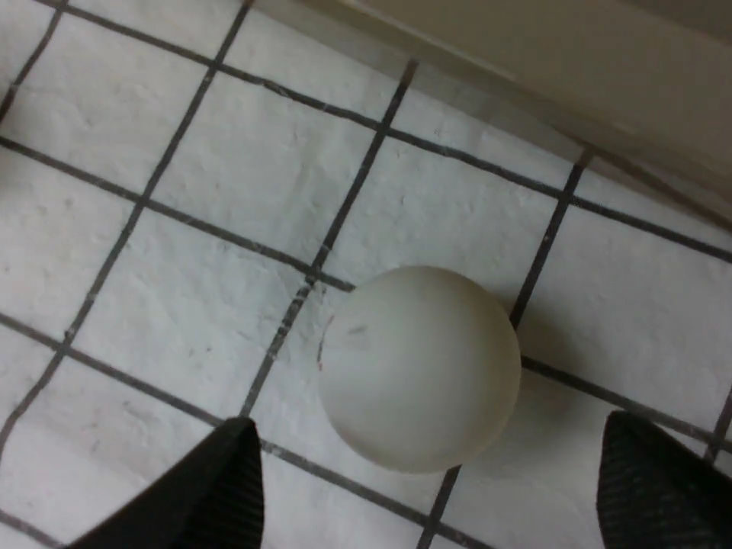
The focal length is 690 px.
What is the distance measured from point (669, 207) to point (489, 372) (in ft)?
0.221

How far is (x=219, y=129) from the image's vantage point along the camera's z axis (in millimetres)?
180

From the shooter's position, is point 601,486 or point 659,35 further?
point 601,486

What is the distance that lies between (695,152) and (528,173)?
9.5 cm

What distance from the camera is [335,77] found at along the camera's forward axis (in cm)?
17.9

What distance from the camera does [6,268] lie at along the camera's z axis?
6.97 inches

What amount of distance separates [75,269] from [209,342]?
39mm

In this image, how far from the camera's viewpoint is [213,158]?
0.583 ft

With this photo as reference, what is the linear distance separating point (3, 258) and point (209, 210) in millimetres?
52

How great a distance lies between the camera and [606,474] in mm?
110

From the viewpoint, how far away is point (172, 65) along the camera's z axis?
18.6cm

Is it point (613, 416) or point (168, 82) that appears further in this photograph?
point (168, 82)

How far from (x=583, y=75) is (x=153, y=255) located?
0.125m

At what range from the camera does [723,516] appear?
80mm

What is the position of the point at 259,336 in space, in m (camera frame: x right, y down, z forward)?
(-0.025, 0.015, 0.164)

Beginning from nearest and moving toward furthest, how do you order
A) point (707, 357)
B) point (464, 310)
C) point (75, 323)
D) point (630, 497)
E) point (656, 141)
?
point (656, 141) → point (630, 497) → point (464, 310) → point (707, 357) → point (75, 323)

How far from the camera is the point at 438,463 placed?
0.407 ft

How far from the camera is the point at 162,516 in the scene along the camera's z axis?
8.5cm

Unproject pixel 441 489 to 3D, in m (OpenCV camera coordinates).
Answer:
(0.017, 0.047, 0.150)

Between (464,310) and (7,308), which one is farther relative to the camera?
(7,308)

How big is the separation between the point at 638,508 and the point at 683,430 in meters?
0.057

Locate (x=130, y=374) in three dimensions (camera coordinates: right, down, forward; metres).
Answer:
(-0.055, 0.024, 0.166)

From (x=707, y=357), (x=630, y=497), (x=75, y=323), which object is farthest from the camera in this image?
(x=75, y=323)
